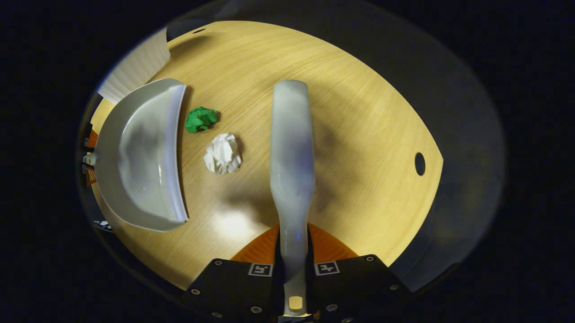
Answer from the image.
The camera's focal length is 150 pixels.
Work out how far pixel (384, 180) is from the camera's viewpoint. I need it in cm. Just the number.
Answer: 17.5
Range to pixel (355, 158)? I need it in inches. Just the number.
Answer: 6.8
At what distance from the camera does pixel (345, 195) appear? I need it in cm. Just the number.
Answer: 16.7
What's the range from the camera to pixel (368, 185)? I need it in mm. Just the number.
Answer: 172
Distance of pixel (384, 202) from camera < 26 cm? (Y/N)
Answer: Y
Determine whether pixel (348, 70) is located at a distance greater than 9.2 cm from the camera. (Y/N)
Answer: Y
